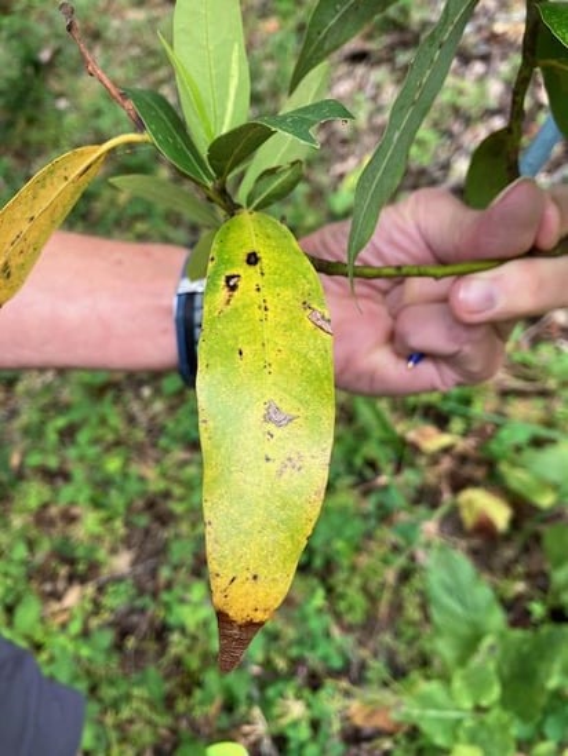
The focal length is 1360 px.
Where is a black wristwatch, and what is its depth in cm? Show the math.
Location: (188, 325)
Endpoints: (185, 265), (186, 384)
Size in pixels = √((186 − 185)² + (384 − 265)²) = 119 px
Actual size ≈ 6.6 cm
Distance = focal length × actual size / size in pixels = 1360 × 6.6 / 119 = 75.4 cm
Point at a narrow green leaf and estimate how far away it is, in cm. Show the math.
Location: (266, 128)
Endpoints: (208, 159), (342, 105)
Size in pixels = √((342 − 208)² + (159 − 105)²) = 144 px
Actual size ≈ 4.2 cm
Distance = focal length × actual size / size in pixels = 1360 × 4.2 / 144 = 39.7 cm
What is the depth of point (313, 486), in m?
0.362
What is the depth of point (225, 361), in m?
0.379
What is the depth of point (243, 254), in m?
0.400
